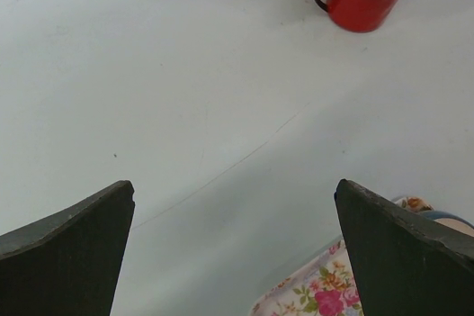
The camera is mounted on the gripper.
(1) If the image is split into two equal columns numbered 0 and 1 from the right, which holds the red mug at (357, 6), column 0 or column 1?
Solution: column 0
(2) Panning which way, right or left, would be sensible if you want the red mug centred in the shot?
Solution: right
